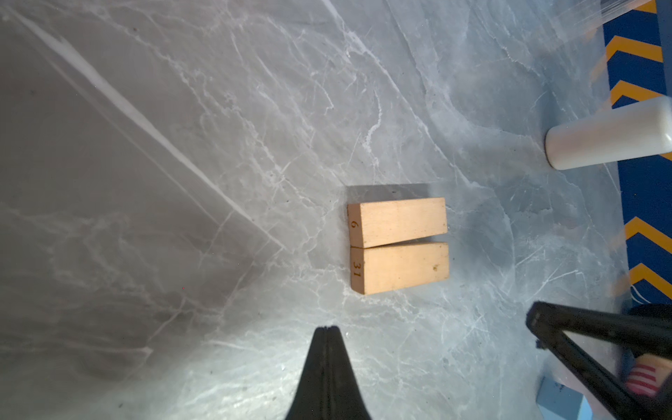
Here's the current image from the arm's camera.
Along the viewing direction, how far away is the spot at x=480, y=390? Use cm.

Approx. 20.2 cm

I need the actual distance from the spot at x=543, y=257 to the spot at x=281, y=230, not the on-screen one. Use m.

Approx. 0.306 m

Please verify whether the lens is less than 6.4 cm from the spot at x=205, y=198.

No

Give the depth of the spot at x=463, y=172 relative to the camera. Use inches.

Approx. 8.1 in

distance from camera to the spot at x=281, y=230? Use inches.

Approx. 5.1 in

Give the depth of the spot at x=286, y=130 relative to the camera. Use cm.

Approx. 13.4 cm

